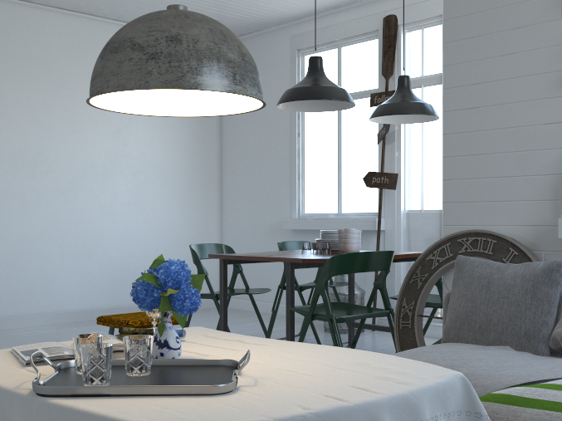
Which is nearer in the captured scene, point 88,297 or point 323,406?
point 323,406

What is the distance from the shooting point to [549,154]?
4.31m

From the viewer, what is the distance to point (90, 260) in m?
8.87

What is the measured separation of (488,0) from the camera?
15.1ft

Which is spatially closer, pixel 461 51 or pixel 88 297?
pixel 461 51

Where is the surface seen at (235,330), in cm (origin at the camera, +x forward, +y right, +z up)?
(796, -50, -131)

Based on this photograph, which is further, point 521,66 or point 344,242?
point 344,242

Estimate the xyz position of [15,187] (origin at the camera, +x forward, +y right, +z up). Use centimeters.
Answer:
(823, -298, 26)

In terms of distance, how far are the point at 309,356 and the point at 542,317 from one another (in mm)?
1602

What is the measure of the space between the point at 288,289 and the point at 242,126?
4955mm

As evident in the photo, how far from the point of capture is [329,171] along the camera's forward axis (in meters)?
8.84

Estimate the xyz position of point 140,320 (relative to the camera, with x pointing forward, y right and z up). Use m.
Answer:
(4.71, -0.90, -0.71)

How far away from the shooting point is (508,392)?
3.00 meters

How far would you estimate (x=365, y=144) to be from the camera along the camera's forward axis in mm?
8450

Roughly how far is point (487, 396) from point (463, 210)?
1.88 metres

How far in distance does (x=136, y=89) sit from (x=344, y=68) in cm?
669

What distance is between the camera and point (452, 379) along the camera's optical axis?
7.50 feet

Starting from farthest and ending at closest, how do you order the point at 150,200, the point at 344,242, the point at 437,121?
the point at 150,200 → the point at 437,121 → the point at 344,242

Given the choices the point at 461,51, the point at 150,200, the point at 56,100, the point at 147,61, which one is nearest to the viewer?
the point at 147,61

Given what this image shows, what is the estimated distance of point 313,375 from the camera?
227 centimetres

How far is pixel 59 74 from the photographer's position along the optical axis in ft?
28.3

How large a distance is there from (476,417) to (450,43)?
3.08 m

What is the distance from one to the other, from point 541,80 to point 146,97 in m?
2.60
